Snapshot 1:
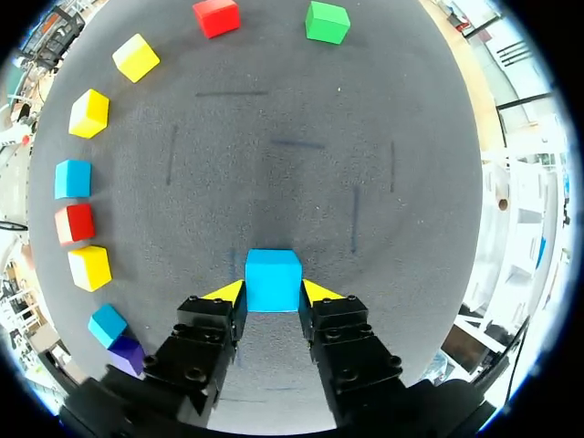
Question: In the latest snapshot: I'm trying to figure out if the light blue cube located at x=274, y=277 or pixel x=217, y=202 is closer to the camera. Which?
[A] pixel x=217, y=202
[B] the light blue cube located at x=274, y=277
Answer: [B]

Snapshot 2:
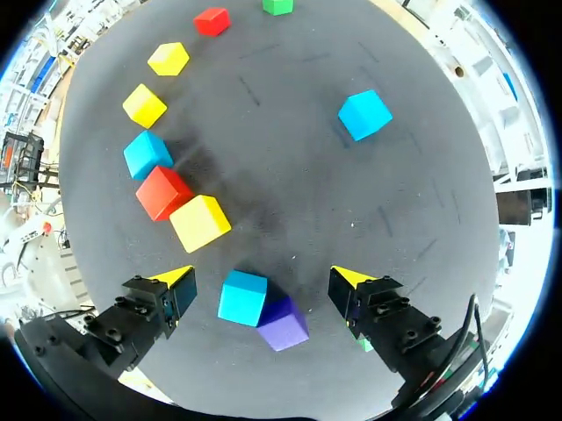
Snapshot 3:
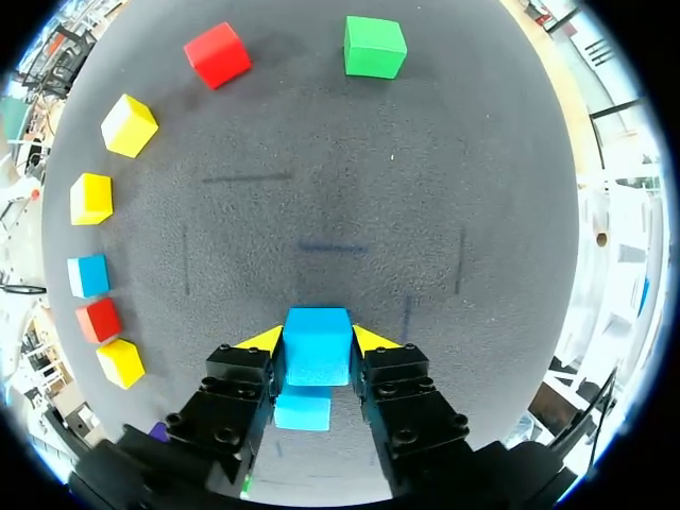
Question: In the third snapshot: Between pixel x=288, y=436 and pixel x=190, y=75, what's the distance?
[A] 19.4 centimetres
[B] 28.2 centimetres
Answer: [B]

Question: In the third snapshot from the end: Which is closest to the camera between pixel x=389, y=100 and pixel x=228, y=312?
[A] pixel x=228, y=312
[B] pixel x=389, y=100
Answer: [A]

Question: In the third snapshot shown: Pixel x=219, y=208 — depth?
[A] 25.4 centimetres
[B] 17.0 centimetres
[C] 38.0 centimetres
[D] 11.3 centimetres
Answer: [D]

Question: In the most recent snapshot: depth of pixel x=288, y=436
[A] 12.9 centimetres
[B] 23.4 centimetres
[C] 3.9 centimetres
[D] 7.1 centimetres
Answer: [A]

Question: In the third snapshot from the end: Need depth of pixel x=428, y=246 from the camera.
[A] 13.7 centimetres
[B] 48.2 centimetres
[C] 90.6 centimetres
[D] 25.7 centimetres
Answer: [A]

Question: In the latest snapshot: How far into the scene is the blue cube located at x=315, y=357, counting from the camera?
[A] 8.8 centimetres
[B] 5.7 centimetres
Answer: [A]

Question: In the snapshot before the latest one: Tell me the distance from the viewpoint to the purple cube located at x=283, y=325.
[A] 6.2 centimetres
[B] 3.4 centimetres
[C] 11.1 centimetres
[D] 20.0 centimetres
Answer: [C]

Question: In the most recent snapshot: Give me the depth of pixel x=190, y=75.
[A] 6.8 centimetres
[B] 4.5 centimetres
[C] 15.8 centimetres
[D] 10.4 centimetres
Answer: [D]

